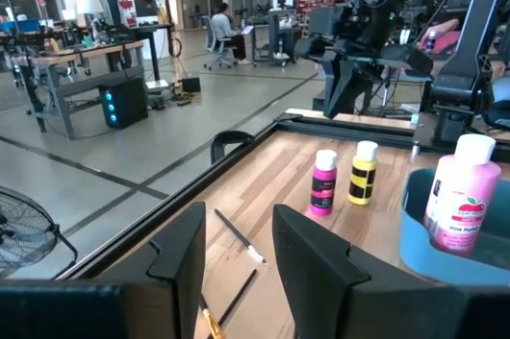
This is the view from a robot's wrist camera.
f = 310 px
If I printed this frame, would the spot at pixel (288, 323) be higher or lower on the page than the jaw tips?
lower
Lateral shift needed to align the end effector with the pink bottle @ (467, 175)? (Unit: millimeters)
right by 235 millimeters
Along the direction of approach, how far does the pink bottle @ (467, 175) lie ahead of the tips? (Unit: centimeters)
around 18.1 centimeters
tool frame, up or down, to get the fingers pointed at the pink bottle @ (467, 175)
down
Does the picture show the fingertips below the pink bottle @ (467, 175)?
yes
